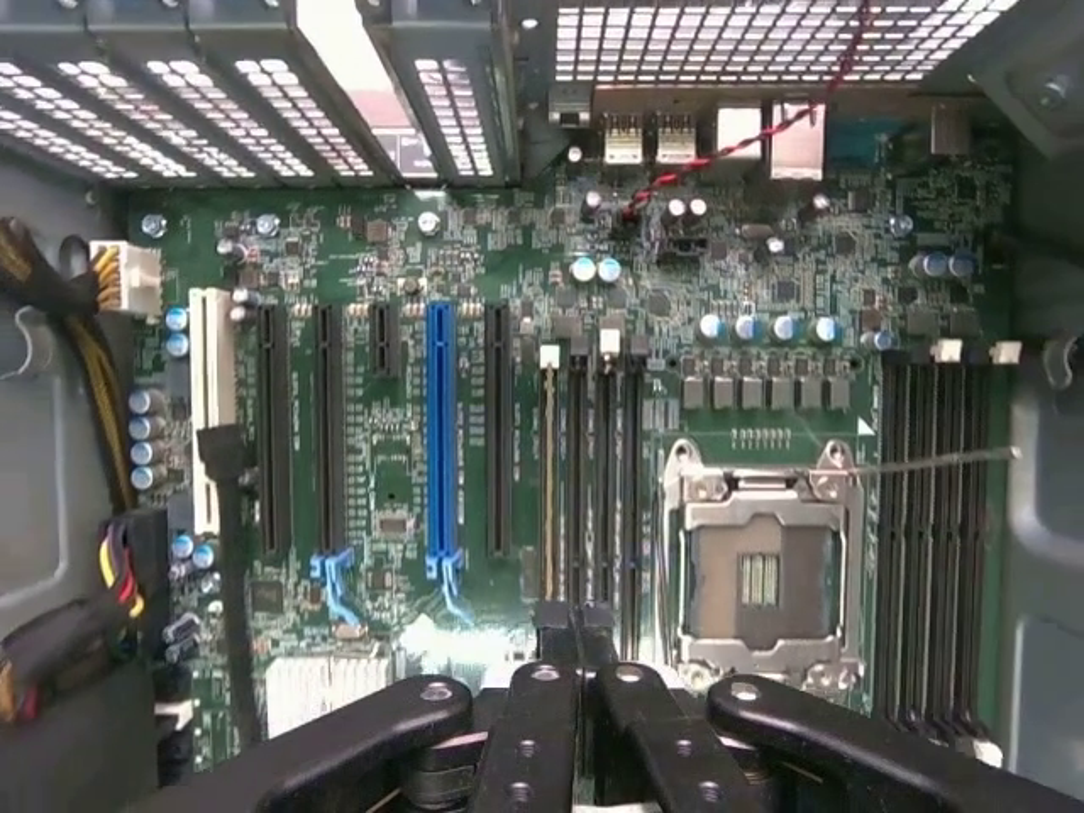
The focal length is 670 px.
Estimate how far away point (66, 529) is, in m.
0.222
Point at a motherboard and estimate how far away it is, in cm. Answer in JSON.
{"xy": [510, 398], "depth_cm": 24.2}
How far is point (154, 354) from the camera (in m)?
0.244
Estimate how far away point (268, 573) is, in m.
0.249
